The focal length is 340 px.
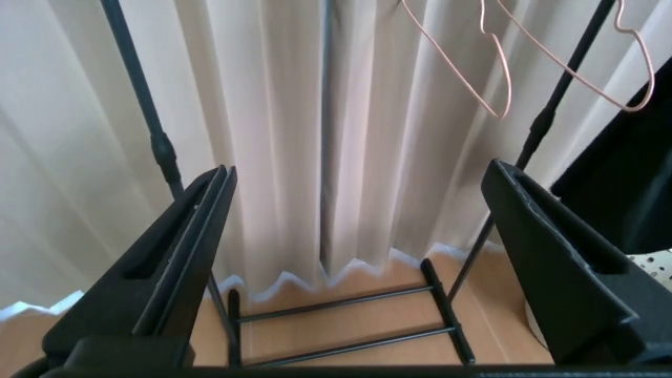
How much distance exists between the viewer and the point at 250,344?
116.2 cm

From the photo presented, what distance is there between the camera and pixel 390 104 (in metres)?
0.850

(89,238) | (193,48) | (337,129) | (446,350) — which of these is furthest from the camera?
(446,350)

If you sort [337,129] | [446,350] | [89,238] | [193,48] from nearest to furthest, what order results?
[193,48], [337,129], [89,238], [446,350]

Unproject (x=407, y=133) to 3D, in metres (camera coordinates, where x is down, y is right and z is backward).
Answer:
(-0.144, 0.197, -0.911)

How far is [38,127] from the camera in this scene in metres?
0.722

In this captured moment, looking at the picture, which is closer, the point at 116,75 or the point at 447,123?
the point at 116,75

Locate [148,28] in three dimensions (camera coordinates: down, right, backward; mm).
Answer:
(-293, -340, -628)

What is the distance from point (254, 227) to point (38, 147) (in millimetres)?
546

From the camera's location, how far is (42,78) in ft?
2.163

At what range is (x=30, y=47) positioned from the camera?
621 millimetres

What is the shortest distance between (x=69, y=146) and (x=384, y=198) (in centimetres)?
82.4

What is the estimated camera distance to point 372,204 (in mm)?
1113

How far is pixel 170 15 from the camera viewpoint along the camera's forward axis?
622mm

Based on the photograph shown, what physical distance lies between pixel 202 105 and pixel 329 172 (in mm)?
359

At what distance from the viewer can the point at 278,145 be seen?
902 mm

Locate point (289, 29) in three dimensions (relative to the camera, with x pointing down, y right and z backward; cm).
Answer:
(-31.6, -8.8, -68.4)

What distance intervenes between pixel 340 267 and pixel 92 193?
82.3 centimetres

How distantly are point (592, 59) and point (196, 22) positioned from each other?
0.957 meters

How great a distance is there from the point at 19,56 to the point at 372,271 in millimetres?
1199

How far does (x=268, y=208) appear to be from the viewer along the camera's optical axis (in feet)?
3.422

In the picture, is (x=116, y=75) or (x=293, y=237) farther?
(x=293, y=237)

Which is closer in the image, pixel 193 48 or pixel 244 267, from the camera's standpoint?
pixel 193 48
